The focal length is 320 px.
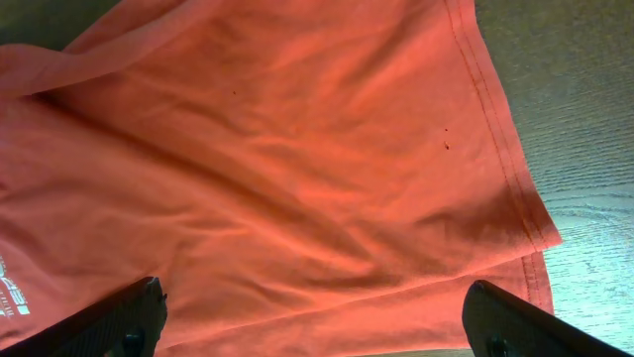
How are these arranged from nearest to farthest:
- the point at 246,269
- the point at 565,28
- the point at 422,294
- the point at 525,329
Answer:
1. the point at 525,329
2. the point at 565,28
3. the point at 422,294
4. the point at 246,269

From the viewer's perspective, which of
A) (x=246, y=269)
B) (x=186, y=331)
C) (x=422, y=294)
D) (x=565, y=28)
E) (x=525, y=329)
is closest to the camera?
(x=525, y=329)

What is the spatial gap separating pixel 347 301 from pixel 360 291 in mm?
16

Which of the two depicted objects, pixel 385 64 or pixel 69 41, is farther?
pixel 69 41

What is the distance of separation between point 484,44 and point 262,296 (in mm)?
260

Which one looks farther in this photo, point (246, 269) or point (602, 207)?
point (246, 269)

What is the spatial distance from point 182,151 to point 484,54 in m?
0.23

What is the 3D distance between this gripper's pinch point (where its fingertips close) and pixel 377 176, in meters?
0.15

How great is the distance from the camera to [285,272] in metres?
0.28

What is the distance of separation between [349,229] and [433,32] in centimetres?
15.2

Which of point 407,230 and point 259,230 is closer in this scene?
point 407,230

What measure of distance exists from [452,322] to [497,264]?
0.06 meters

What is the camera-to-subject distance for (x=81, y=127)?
281 millimetres

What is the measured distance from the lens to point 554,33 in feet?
0.65

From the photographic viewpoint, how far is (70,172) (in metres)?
0.30

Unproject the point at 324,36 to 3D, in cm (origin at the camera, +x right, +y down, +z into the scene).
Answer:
(0.7, -9.8, 22.3)

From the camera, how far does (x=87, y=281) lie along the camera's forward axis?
325 mm

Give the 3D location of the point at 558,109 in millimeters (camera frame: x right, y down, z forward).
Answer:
(159, -44, 207)

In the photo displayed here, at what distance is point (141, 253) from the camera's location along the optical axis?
303mm

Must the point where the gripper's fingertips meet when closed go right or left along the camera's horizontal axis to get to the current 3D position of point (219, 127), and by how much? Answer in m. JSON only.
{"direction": "left", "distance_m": 0.075}

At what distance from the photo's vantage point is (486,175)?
224 millimetres

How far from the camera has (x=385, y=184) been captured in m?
0.24

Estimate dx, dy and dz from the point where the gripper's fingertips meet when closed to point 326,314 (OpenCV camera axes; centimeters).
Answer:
(1.1, 8.4, 18.3)

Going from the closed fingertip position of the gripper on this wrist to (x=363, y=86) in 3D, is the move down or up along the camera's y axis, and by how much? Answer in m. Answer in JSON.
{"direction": "up", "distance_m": 0.098}

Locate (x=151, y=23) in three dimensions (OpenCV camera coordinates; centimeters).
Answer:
(-12.5, -11.8, 24.4)

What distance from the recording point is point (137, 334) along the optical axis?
0.08 meters

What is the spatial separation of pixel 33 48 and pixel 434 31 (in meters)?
0.30
